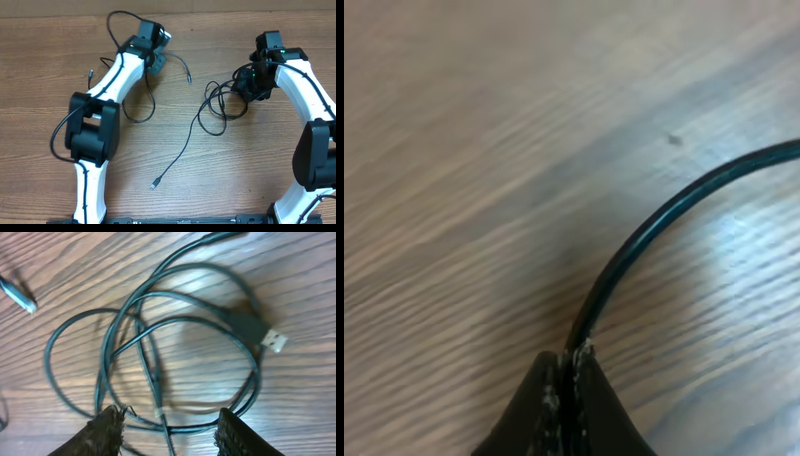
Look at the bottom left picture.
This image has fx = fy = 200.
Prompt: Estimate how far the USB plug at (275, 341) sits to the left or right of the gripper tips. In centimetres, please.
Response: right: 7.1 centimetres

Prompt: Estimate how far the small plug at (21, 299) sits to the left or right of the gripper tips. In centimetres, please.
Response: left: 15.1 centimetres

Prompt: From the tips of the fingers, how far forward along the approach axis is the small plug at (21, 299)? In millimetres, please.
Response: 126 millimetres

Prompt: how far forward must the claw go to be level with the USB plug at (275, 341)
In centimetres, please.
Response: 5.6 centimetres

